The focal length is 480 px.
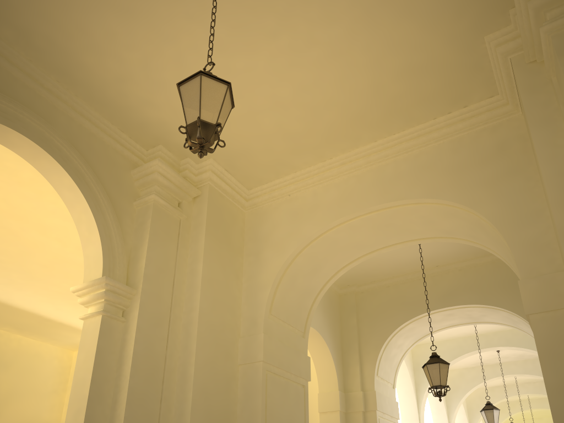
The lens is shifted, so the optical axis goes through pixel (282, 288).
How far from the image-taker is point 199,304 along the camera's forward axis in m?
6.85

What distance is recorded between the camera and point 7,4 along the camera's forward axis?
17.3 feet

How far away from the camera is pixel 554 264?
215 inches

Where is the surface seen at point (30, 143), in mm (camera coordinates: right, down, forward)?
(-3032, -1745, 5804)

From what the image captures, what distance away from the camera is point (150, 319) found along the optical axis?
6.43m

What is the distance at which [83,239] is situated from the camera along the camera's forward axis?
648cm

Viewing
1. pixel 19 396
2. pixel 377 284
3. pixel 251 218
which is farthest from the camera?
pixel 19 396

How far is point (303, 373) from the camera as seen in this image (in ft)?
26.5

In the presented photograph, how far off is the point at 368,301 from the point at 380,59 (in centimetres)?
663

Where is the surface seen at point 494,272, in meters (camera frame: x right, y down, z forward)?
(4.54, -0.34, 10.32)

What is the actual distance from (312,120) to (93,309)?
155 inches

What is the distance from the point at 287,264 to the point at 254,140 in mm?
1949

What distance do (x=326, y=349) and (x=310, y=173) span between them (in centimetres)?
452

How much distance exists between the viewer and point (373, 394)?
35.3ft

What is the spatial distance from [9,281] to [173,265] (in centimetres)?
712

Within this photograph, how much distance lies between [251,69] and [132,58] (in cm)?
146

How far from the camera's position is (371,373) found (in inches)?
432

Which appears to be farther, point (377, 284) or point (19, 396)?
point (19, 396)

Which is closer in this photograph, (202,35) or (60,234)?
(202,35)

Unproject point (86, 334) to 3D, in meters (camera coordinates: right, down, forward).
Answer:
(-2.47, 0.58, 6.11)

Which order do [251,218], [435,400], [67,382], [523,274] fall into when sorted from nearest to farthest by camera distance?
1. [523,274]
2. [251,218]
3. [67,382]
4. [435,400]

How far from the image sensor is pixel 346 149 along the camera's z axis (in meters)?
7.38

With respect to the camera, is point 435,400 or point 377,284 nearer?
point 377,284
